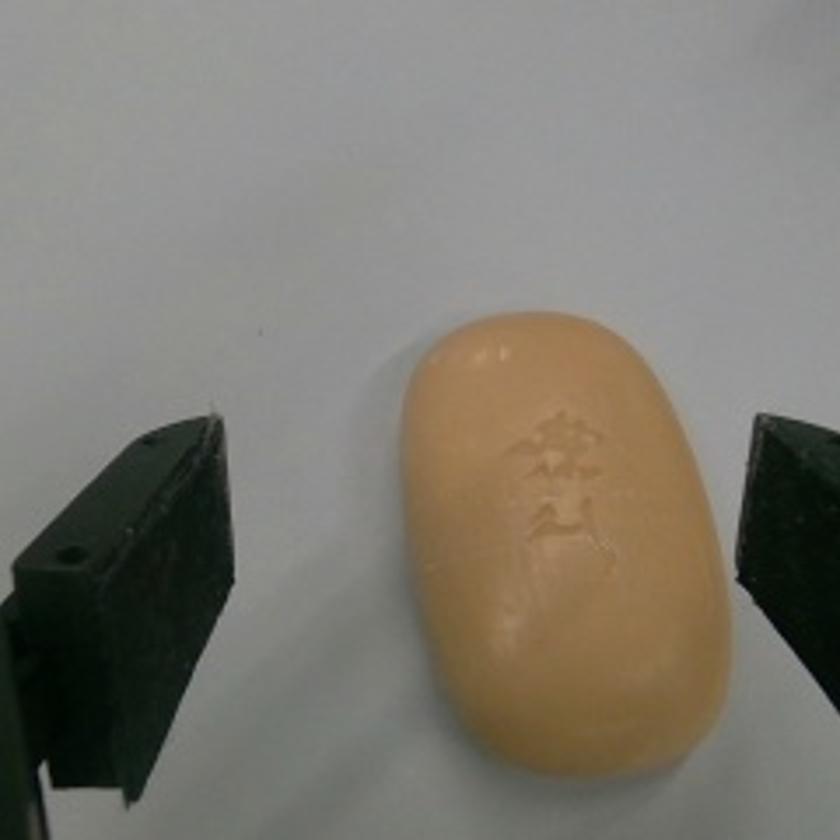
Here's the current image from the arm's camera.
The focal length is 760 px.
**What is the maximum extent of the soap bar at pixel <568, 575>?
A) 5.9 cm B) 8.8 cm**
B

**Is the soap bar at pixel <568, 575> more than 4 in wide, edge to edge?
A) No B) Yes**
A

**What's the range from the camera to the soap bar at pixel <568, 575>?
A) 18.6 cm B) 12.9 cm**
B

